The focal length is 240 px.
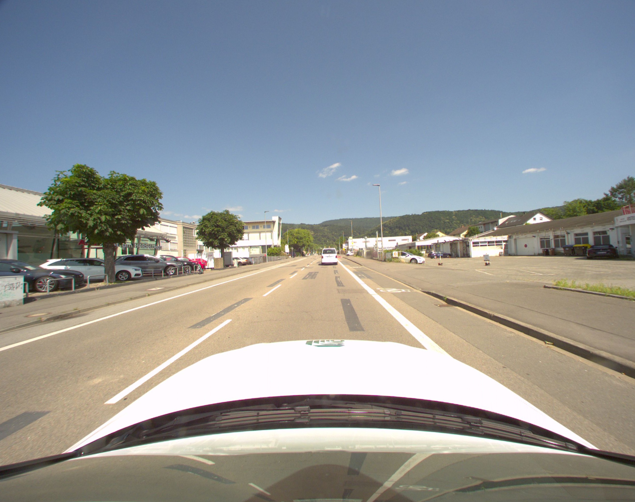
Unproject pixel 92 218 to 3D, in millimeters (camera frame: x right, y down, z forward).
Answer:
(-11025, -1457, 11425)

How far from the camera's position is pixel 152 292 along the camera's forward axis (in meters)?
11.3

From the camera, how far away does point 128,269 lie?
14.8 meters

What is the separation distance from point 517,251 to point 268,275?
4614 centimetres

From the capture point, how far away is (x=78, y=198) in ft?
37.3

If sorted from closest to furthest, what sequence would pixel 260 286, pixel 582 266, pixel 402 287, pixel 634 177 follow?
1. pixel 402 287
2. pixel 260 286
3. pixel 582 266
4. pixel 634 177

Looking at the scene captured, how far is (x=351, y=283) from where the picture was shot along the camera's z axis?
36.7ft

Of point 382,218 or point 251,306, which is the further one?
point 382,218

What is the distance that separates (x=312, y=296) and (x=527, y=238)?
1890 inches

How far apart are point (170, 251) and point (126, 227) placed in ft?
116

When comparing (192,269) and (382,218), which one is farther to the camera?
(382,218)

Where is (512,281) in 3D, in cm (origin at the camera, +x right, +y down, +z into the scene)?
(721, 118, 898)

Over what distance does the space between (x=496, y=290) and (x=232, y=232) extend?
24.9 meters

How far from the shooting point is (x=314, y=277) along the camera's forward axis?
47.3 ft

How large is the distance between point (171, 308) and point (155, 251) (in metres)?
25.2

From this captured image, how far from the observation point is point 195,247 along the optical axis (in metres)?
51.1

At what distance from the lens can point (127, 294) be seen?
10.8 meters

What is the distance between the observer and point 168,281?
1560 cm

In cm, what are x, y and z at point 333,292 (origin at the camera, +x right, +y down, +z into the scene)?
(42, 160, 899)

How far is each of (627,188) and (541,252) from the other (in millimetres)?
76129

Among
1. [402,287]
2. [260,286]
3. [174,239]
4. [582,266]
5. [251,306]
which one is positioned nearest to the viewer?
[251,306]

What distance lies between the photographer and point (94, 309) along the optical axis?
8317 millimetres

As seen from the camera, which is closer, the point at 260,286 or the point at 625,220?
the point at 260,286
